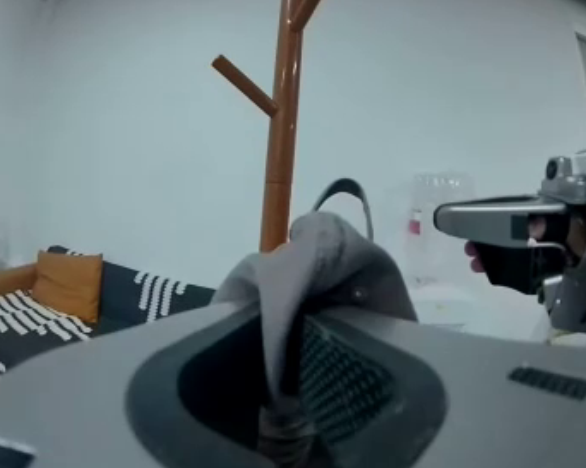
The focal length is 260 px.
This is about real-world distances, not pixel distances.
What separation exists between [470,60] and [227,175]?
142.1cm

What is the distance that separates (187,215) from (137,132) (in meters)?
0.552

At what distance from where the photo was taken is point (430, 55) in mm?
1036

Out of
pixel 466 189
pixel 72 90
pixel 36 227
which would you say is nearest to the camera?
pixel 466 189

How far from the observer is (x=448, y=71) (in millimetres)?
1042

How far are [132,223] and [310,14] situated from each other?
1.388 meters

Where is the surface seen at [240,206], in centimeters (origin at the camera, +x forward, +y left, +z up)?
(122.0, 25.1, 12.8)

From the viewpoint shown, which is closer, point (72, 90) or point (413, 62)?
point (413, 62)

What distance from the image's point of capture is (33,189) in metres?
1.282

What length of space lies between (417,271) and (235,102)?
1155 mm

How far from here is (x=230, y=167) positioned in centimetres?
119.5

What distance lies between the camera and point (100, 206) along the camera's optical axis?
4.154 feet

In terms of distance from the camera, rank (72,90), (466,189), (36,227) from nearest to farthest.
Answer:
(466,189) < (72,90) < (36,227)

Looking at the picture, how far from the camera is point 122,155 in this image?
1217 millimetres

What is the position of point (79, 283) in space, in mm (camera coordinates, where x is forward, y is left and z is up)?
(1169, 1136, -324)

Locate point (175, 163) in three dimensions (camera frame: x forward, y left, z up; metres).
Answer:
(1.208, 0.604, 0.345)

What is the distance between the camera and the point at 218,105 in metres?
1.150

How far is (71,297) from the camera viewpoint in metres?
1.136

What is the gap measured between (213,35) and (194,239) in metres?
1.115

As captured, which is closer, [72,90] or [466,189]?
[466,189]

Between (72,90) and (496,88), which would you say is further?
(72,90)

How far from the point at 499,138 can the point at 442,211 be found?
133.6 centimetres

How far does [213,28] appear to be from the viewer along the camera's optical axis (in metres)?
1.081
